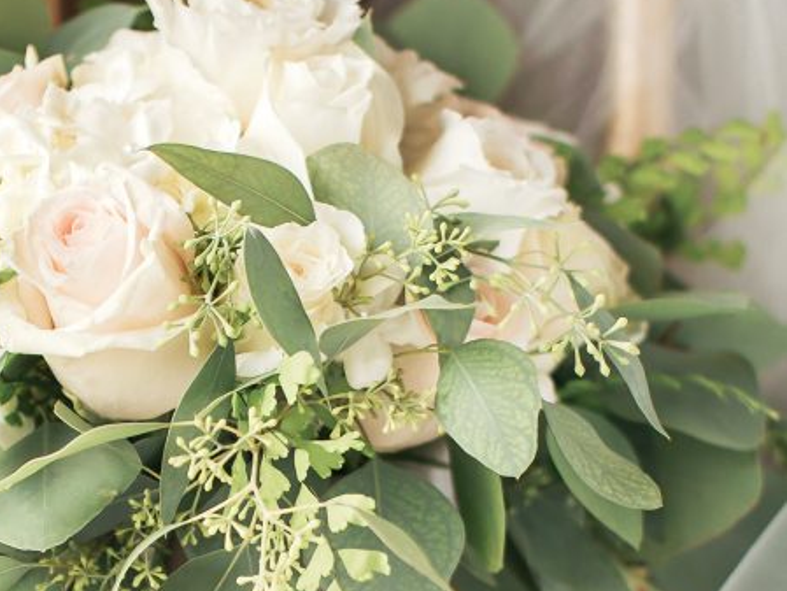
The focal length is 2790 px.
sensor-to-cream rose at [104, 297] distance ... 80.9 cm
